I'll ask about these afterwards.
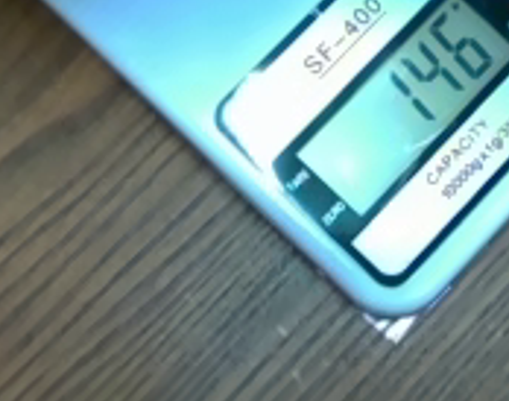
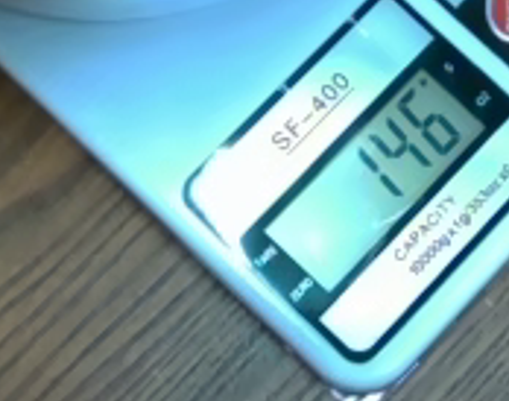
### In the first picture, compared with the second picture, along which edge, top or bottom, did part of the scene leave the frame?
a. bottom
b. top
b

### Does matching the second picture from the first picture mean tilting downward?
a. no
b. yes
a

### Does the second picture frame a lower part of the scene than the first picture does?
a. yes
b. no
b

